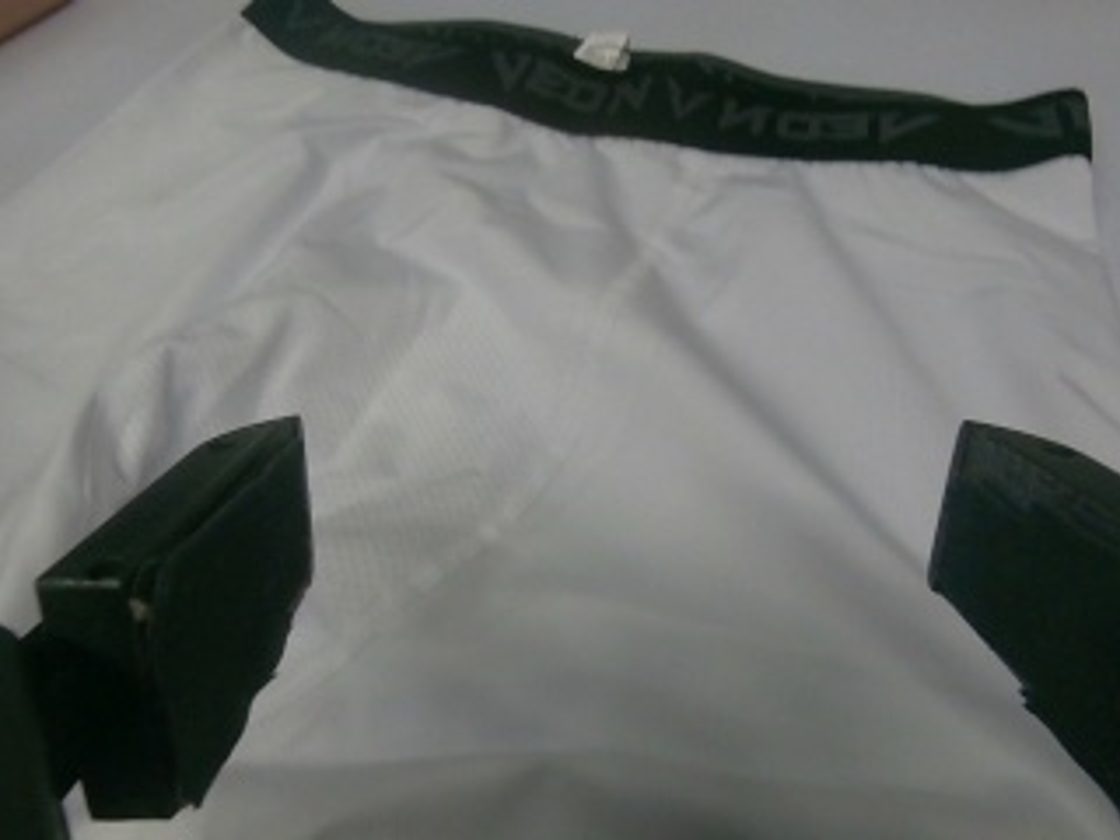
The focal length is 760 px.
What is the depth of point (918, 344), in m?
0.20
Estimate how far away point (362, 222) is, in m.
0.26
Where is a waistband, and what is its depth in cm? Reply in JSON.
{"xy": [715, 96], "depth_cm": 27.3}
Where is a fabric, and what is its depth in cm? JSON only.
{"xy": [628, 474], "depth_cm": 18.1}
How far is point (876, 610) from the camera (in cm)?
15.6
